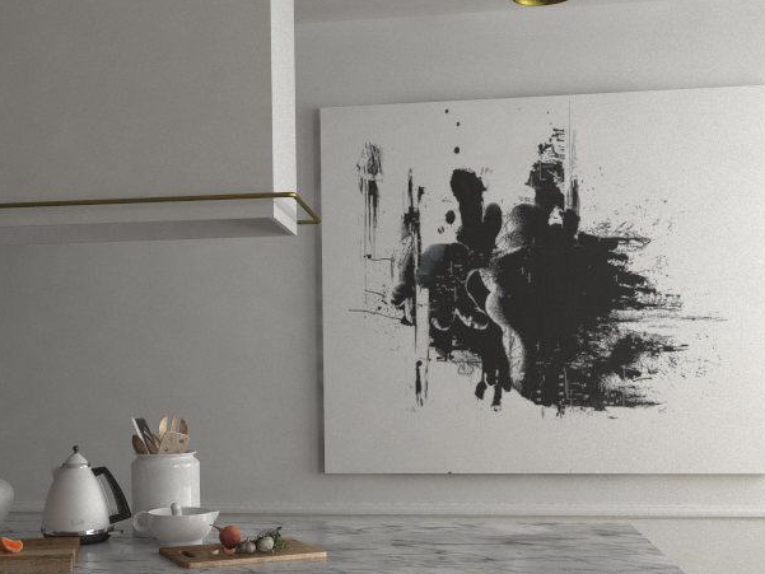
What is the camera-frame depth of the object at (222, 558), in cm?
254.8
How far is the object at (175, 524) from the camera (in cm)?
270.8
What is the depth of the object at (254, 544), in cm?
251.0
